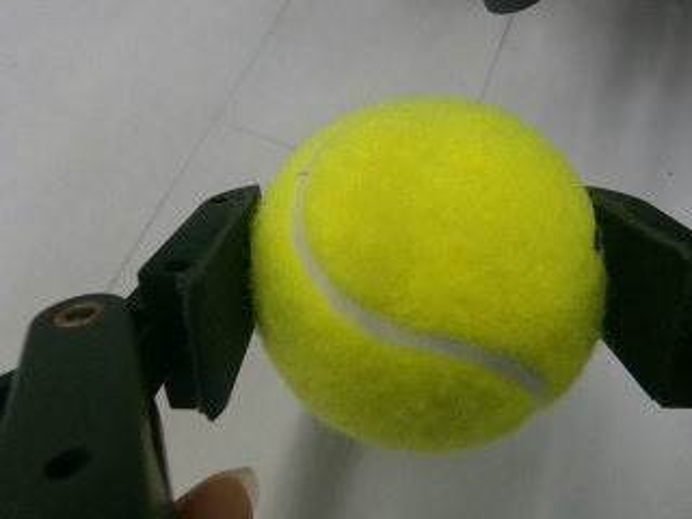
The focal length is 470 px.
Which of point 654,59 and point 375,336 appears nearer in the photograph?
point 375,336

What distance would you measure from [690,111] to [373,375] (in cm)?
19.7

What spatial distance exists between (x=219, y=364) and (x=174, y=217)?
98 mm

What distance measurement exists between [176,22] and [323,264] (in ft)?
0.57

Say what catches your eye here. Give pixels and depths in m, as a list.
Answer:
- ball (429, 269): 0.078 m

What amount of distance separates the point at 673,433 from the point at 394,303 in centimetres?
12.6

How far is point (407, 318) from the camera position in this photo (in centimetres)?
7.7

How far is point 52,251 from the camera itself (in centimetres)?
16.7

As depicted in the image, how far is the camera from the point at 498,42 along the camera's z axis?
202mm

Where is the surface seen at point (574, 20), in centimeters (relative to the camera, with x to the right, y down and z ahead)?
(10.5, -11.0, 20.6)

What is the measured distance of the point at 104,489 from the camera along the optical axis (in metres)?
0.05

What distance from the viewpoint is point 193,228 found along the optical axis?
94mm

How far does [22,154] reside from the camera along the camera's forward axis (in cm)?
18.1

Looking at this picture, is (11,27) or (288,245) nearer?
(288,245)

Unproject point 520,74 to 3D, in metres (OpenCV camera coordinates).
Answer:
(0.075, -0.079, 0.195)

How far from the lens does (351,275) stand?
3.15 inches

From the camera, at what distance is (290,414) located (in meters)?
0.15

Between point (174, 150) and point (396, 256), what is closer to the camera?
point (396, 256)
